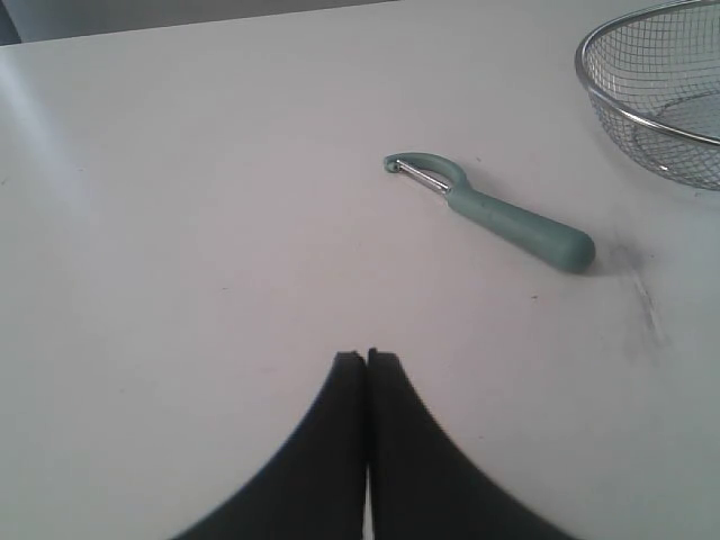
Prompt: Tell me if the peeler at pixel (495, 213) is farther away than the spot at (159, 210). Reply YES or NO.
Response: NO

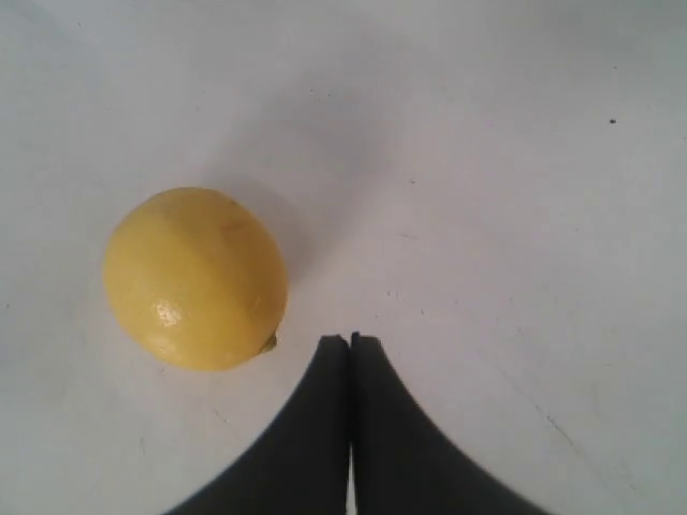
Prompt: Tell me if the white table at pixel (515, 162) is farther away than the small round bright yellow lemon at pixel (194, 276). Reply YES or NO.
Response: YES

